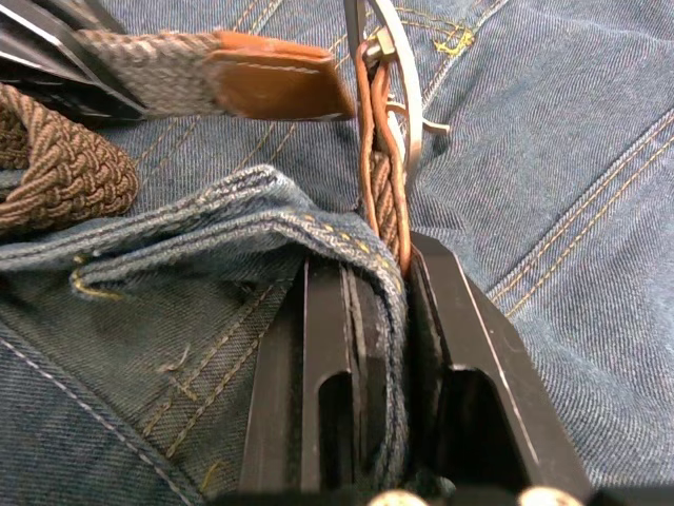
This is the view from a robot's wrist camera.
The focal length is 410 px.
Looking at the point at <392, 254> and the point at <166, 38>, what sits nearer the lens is the point at <392, 254>.
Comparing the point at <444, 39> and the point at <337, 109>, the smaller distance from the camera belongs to the point at <337, 109>.
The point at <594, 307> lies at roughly one hundred sixteen millimetres from the camera.
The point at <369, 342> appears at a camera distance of sixty-three millimetres.
